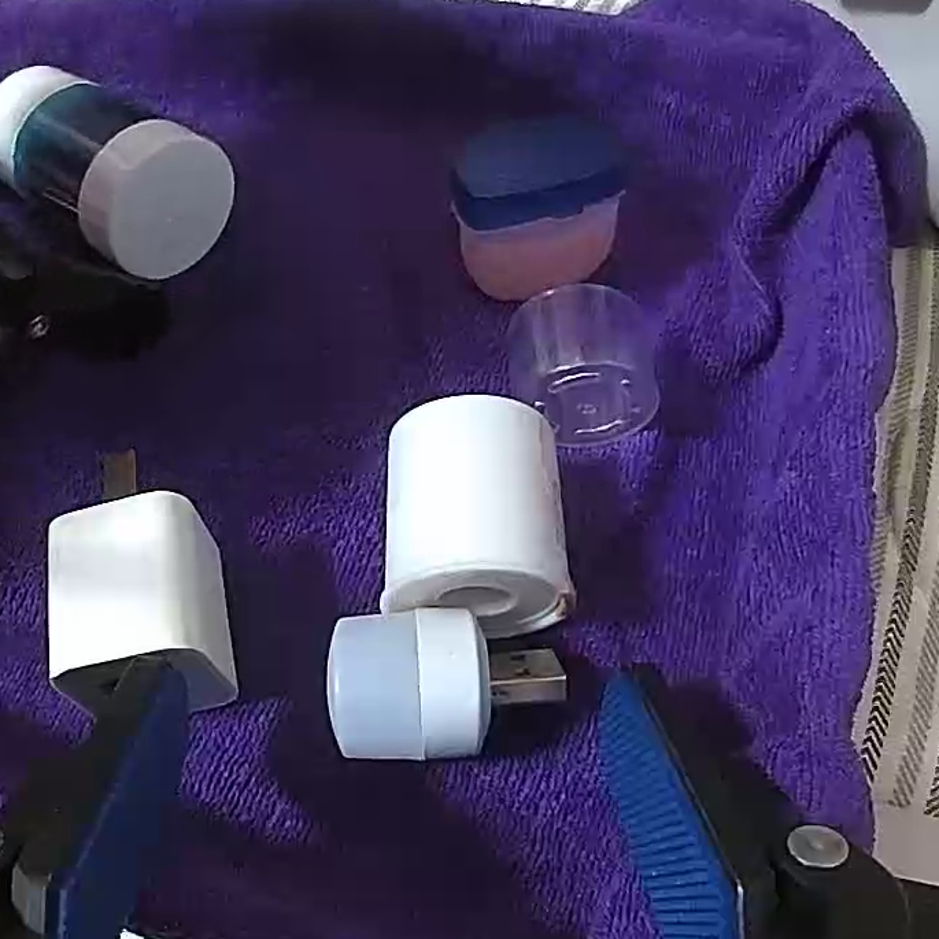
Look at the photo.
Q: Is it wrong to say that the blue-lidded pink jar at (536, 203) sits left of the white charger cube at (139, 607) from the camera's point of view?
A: Yes.
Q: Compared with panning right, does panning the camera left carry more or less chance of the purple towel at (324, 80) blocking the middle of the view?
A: More.
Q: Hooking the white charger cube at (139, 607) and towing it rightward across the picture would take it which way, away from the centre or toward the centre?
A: Toward the centre.
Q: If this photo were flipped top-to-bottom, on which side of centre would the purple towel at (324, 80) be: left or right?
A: Left.
